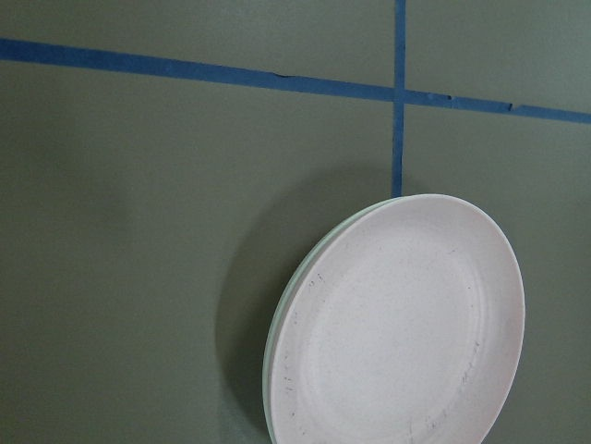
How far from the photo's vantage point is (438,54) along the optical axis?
1.080 feet

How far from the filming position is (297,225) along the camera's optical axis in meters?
0.29

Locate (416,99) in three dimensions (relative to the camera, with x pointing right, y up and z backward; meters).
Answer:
(0.091, 0.094, -0.324)

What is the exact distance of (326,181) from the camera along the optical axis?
0.29 metres

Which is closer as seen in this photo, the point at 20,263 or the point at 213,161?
the point at 20,263

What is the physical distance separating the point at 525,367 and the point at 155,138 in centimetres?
39.2

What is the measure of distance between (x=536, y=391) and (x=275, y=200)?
0.34 m

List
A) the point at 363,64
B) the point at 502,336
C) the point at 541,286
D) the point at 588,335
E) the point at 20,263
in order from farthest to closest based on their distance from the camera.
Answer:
the point at 588,335, the point at 541,286, the point at 502,336, the point at 363,64, the point at 20,263

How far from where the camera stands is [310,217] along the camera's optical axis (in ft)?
0.95

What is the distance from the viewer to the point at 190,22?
244 millimetres

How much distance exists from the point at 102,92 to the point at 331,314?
0.19 meters

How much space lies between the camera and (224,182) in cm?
26.2

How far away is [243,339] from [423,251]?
0.14 meters

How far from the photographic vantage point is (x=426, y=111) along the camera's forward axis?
0.33m

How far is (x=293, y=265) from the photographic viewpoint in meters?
0.29

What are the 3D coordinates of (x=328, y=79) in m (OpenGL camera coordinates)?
(0.022, 0.097, -0.288)

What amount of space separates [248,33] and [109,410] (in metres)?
0.23

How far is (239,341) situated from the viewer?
0.903 feet

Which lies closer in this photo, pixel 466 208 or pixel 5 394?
pixel 5 394

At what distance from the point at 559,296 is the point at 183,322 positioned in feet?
1.23

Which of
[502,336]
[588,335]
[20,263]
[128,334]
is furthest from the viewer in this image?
[588,335]

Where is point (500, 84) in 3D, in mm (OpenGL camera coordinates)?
(173, 118, -363)
